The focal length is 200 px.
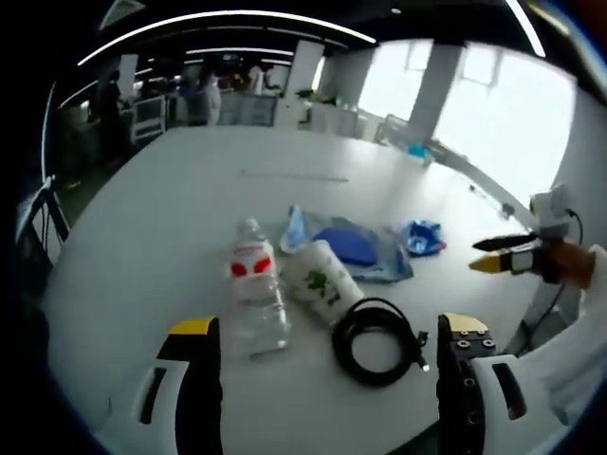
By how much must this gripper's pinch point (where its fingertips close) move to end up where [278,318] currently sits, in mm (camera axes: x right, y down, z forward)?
(-41, 32, 57)

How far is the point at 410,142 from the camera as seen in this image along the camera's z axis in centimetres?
181.6

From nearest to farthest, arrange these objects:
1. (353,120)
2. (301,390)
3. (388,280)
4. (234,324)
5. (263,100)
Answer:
(301,390) → (234,324) → (388,280) → (263,100) → (353,120)

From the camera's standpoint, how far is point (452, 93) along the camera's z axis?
178.9cm

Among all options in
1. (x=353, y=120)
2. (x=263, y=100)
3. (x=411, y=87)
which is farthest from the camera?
(x=411, y=87)

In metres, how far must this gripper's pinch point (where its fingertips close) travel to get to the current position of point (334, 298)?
0.077

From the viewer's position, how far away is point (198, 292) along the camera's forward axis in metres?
0.208

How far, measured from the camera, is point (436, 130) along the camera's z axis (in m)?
2.204

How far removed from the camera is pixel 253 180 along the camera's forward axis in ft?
1.462

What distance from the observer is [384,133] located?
67.18 inches

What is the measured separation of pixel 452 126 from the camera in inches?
77.41

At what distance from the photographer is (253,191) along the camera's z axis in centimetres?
40.7

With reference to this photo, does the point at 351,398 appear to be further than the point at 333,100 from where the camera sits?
No

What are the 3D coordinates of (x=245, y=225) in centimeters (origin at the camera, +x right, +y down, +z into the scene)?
(-10.7, -1.2, 26.3)

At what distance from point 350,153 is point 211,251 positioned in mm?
735

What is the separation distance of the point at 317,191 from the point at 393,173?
42.2 centimetres

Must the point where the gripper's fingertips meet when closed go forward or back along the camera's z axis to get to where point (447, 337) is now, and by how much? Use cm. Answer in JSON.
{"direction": "back", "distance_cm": 4.8}

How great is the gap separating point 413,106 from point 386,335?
10.827ft

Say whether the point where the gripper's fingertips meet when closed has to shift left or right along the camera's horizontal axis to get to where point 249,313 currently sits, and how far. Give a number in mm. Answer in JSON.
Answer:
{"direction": "left", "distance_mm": 71}

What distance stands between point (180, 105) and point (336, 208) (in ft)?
15.595

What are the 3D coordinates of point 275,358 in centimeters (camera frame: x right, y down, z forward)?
(-5.0, 13.0, 17.7)

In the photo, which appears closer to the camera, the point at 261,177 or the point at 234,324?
the point at 234,324

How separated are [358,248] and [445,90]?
298.8cm

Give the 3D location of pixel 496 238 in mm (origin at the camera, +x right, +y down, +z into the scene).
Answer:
(297, 8, 252)

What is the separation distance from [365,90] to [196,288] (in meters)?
4.612

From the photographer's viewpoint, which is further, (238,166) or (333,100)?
(333,100)

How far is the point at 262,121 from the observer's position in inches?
50.49
